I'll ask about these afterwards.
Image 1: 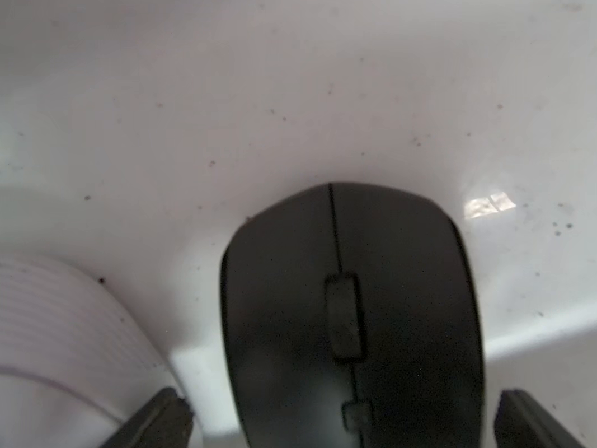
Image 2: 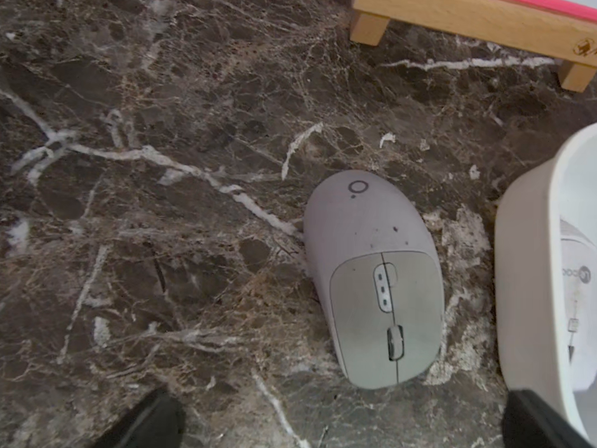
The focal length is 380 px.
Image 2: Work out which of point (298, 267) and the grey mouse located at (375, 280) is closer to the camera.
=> The grey mouse located at (375, 280).
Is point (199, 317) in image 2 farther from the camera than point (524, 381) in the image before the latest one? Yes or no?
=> Yes.
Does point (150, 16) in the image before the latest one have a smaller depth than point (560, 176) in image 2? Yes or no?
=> Yes.
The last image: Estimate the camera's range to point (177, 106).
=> 8.6 inches.
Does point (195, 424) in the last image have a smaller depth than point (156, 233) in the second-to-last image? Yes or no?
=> No.
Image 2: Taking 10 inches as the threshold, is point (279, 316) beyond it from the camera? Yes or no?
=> No.
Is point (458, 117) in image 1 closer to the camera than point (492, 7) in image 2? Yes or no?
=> Yes.
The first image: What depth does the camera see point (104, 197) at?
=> 3.5 inches.
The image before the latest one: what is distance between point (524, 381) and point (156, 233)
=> 4.3 inches.
